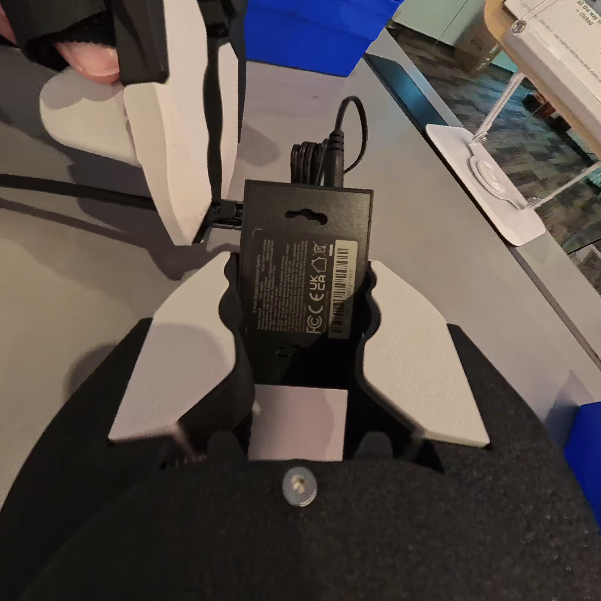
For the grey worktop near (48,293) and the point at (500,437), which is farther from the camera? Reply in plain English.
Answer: Of the grey worktop near (48,293) and the point at (500,437), the one with the larger depth is the grey worktop near (48,293).
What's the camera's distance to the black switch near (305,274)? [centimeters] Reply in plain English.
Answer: The z-distance from the camera to the black switch near (305,274) is 11.4 centimetres.
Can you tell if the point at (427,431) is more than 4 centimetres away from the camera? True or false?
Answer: true
